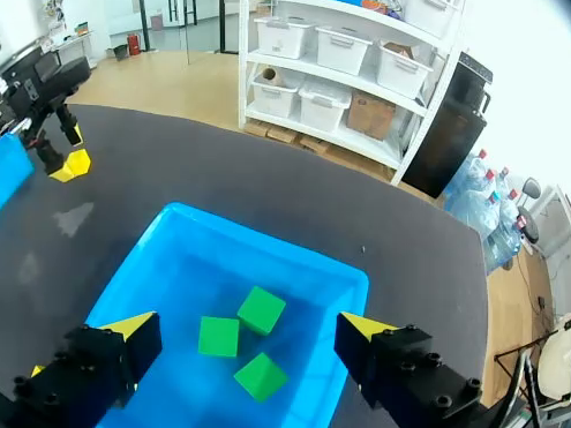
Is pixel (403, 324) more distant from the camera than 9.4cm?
Yes.
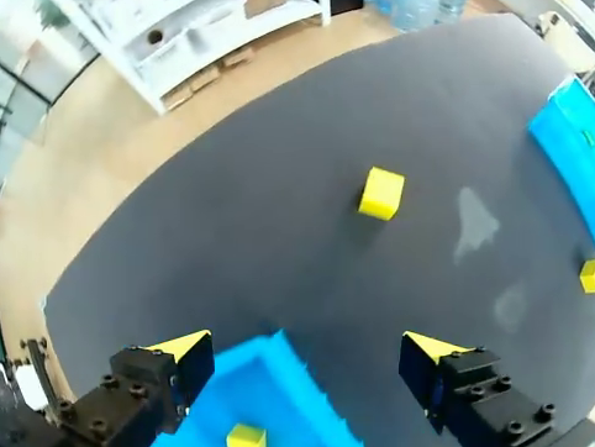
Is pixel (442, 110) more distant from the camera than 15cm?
Yes.
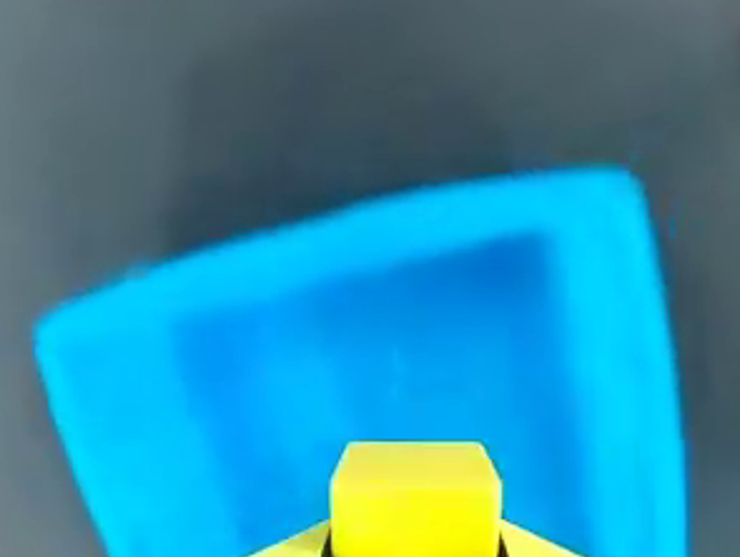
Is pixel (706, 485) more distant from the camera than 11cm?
Yes.
